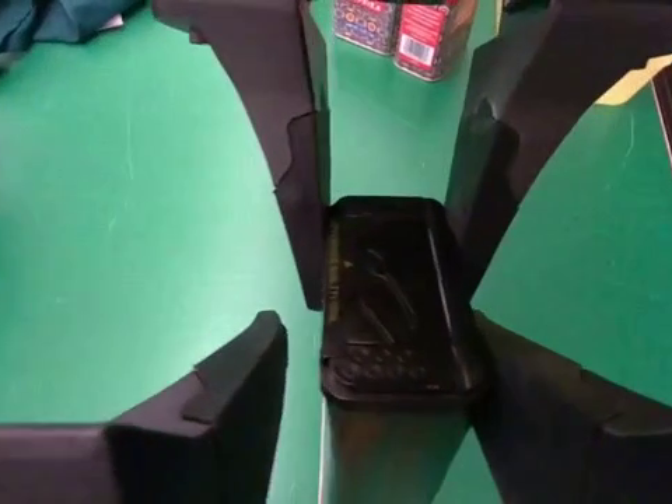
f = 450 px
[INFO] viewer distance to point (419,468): 9.7 cm
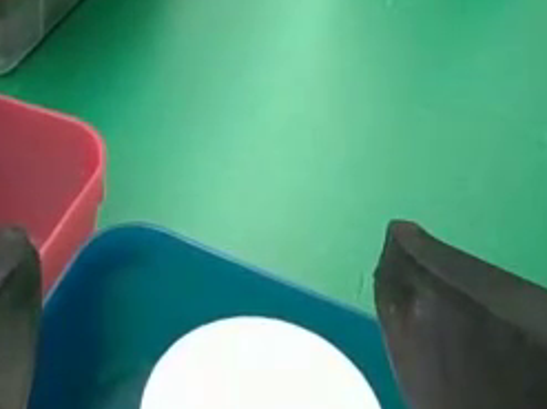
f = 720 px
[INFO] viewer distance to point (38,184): 24.9 cm
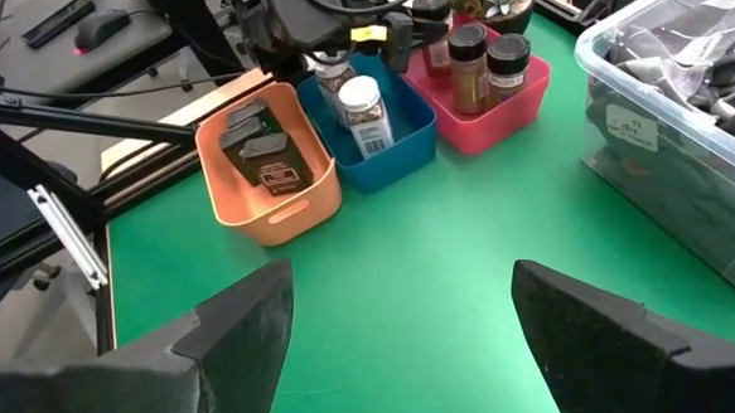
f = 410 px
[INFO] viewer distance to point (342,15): 37.9 cm
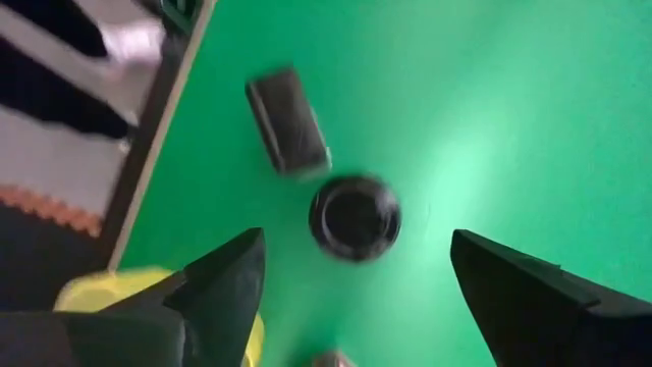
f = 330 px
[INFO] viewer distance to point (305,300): 26.3 cm
